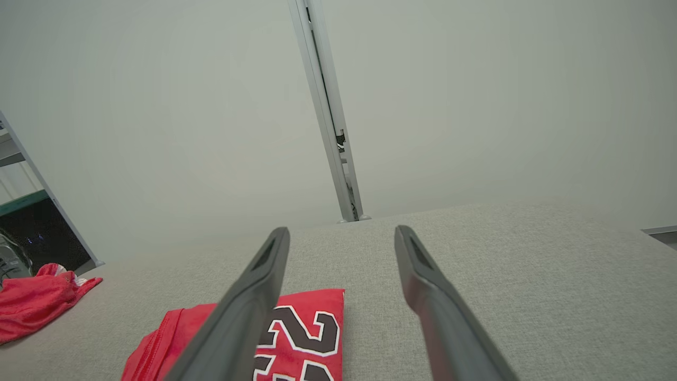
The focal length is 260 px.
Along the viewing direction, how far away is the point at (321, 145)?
711mm.
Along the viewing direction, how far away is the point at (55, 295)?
404mm.
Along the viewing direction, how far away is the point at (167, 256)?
540mm.
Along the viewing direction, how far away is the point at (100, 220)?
887mm.
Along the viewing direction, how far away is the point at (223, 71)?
658mm.
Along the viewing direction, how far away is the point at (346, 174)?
754mm.
